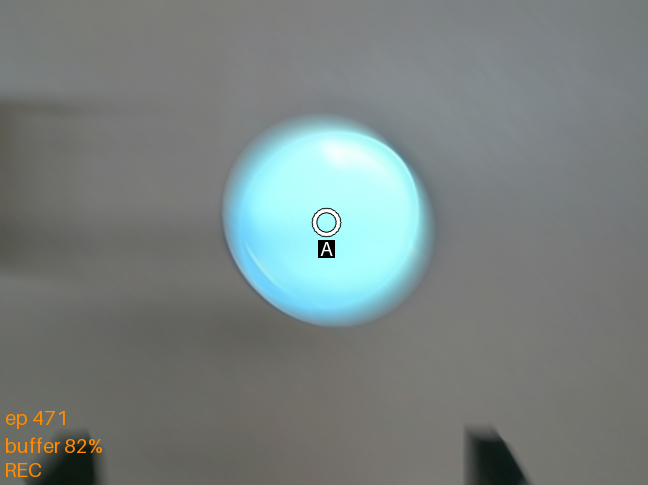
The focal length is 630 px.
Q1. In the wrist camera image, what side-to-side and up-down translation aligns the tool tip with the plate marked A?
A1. 1.5 centimetres to the right / 0.5 centimetres up

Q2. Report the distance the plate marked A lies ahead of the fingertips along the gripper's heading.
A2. 44.6 centimetres

